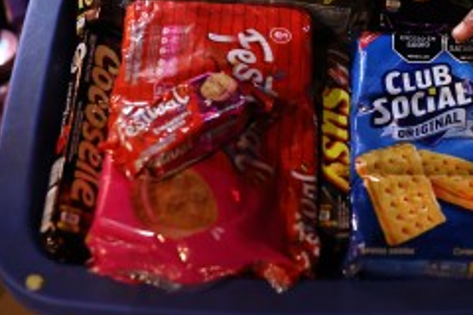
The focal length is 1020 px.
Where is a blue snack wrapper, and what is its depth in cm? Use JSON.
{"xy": [436, 162], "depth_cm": 77.4}
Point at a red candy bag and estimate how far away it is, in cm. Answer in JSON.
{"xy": [209, 146], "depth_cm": 73.7}
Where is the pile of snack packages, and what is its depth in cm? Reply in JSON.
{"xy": [286, 44], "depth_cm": 81.4}
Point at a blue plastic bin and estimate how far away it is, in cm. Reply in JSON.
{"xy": [251, 314], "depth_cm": 72.1}
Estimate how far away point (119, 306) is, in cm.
71.8
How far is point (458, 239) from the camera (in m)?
0.743
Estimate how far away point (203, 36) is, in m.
0.809
